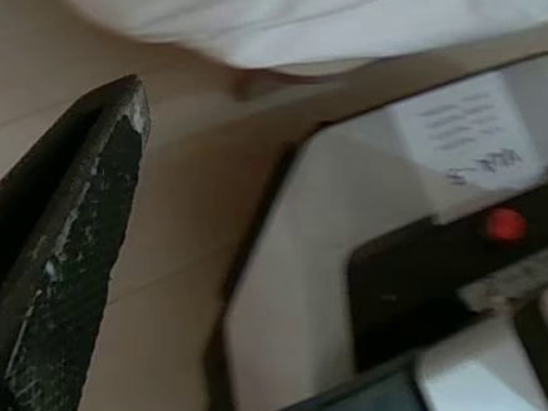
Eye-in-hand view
How far into the scene is the point at (x=519, y=206), counting from the camera? Answer in mm. No need to be exact. Digits only.
=> 625
In this image, which is closer: the point at (x=144, y=237) or the point at (x=478, y=148)?
=> point at (x=478, y=148)
In this picture, how far from the camera is the point at (x=284, y=285)? Answer in mm. No need to be exact. Digits only.
=> 599
Where along the depth axis is the point at (x=509, y=138), counting from the camera? Answer in mm. No need to be exact. Digits only.
=> 630
Range to the point at (x=334, y=149)? Answer in mm. No need to be exact. Digits only.
=> 613
What's the depth of the point at (x=280, y=395) in this frame? Answer in mm. No need to be exact. Digits only.
=> 570
